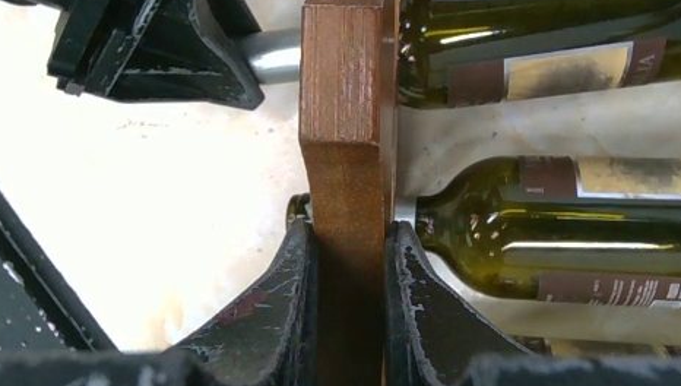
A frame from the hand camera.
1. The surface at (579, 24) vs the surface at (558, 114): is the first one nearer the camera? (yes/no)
yes
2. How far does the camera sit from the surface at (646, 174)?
11.5 in
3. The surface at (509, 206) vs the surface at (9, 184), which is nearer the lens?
the surface at (509, 206)
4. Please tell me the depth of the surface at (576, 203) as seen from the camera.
11.5 in
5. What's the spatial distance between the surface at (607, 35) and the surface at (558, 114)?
3.6 in
